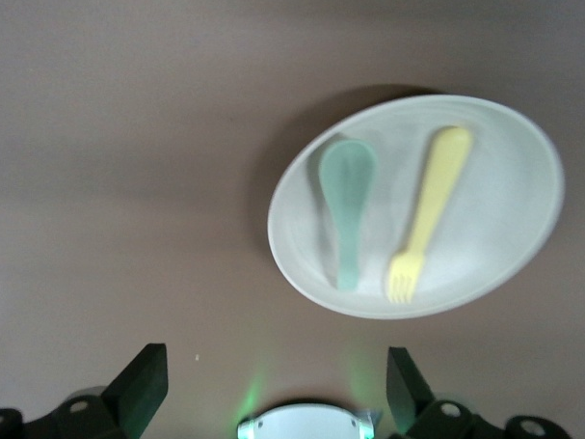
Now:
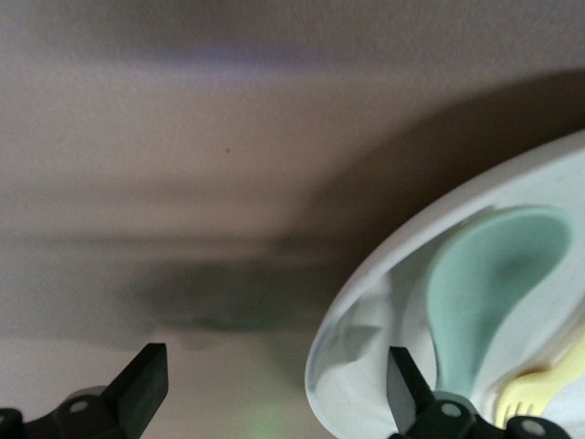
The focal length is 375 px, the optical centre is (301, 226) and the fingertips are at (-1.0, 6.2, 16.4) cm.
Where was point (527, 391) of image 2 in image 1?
[402, 263]
